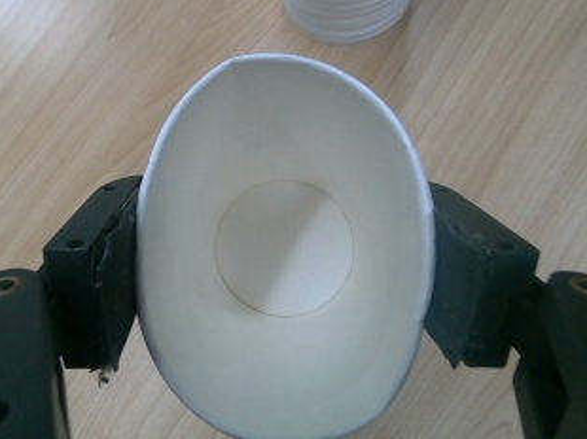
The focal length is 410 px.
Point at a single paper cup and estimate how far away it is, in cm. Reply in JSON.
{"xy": [284, 248], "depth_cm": 12.3}
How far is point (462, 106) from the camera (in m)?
0.205
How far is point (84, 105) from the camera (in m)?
0.253
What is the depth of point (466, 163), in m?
0.199
